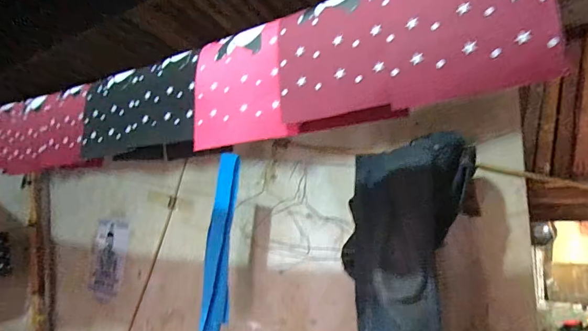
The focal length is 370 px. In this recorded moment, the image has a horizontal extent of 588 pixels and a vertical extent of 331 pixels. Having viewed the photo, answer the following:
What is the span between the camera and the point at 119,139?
2.109 ft

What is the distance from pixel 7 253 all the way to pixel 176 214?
800mm

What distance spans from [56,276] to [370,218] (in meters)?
1.508

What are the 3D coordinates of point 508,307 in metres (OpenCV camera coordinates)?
(0.454, 0.301, 0.783)

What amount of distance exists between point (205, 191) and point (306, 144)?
1.413 ft

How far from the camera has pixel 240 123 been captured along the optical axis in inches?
19.84

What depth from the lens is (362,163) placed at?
0.744 meters

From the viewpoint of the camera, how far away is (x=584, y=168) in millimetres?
921

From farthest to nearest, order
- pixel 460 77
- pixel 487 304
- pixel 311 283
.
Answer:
pixel 311 283 → pixel 487 304 → pixel 460 77

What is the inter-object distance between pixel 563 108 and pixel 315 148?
64.5 cm

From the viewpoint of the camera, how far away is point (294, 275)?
1.028 metres

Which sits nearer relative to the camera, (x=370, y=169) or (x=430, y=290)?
(x=430, y=290)

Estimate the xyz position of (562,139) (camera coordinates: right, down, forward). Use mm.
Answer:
(683, -66, 942)

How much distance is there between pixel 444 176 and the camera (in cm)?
66.3

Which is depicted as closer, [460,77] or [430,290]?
[460,77]

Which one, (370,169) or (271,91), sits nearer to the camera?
(271,91)

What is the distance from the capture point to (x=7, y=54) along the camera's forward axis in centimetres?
98.6

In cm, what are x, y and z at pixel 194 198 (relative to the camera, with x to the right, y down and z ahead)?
(-34.7, 11.4, 129.2)

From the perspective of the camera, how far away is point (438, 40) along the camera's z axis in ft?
1.292

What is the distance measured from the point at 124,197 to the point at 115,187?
0.052m

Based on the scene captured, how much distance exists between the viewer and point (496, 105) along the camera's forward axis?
0.816 meters

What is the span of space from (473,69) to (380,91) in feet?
0.315

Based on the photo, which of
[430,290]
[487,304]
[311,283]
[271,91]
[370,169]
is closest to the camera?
[271,91]
